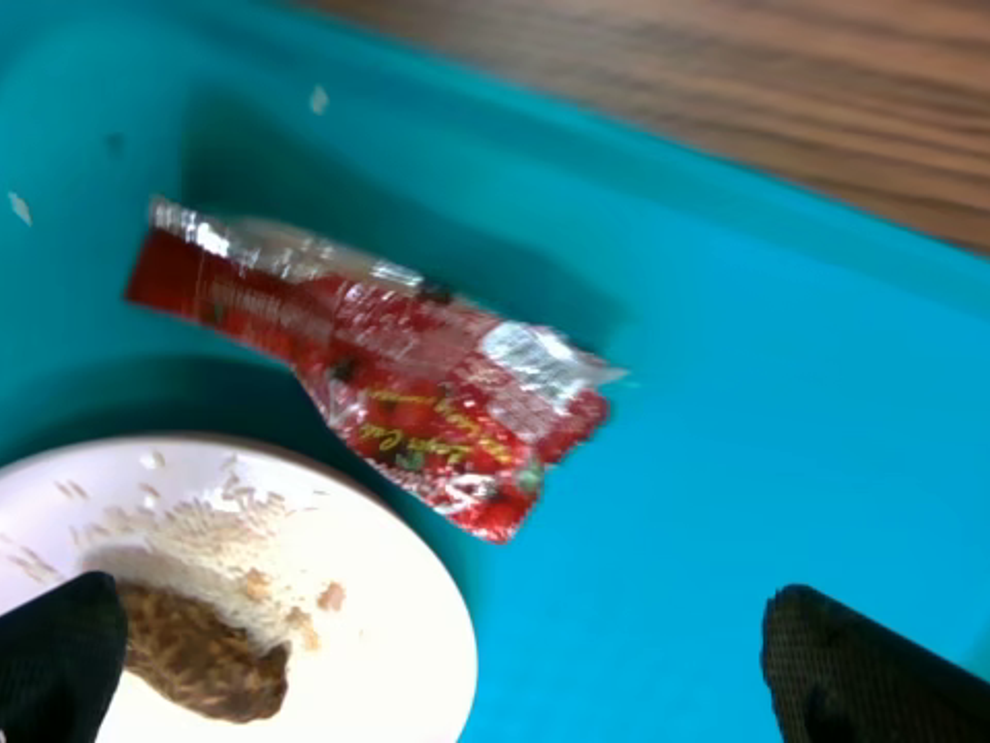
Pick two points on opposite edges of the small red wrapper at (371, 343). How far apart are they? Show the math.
True span ~ 12.3 cm
Edge pixels: (152, 204), (558, 461)
Span in pixels = sqrt((558 - 152)**2 + (461 - 204)**2) = 481 px
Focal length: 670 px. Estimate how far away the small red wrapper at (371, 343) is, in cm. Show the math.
Distance from the camera = focal length * true span / span in pixels = 670 * 12.3 / 481 = 17.1 cm
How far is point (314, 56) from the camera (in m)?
0.17
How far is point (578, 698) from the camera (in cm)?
26.6
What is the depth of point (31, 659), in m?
0.07
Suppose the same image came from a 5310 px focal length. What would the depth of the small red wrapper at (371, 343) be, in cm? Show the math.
Distance from the camera = focal length * true span / span in pixels = 5310 * 12.3 / 481 = 135.8 cm
